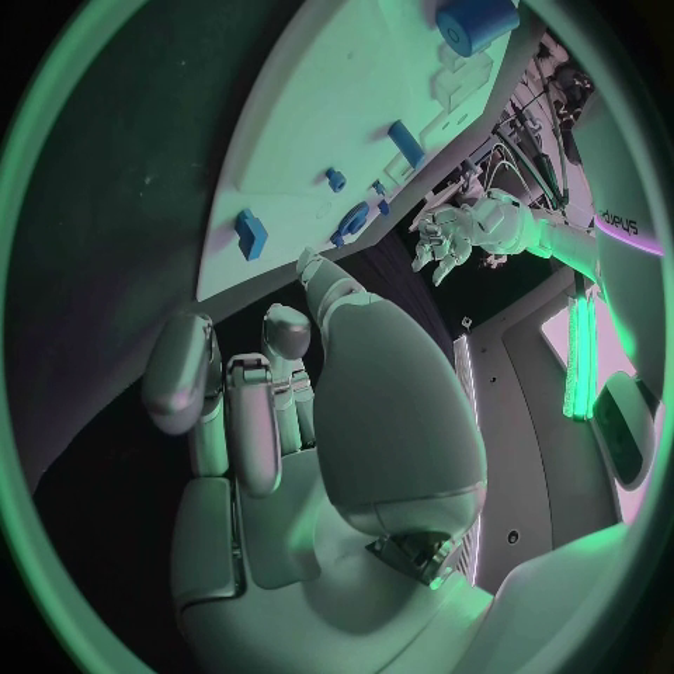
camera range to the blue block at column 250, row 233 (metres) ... 0.118
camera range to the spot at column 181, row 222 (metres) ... 0.089
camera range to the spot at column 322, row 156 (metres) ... 0.112
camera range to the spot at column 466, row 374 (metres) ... 2.240
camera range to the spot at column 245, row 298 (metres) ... 0.270
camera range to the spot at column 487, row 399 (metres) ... 1.660
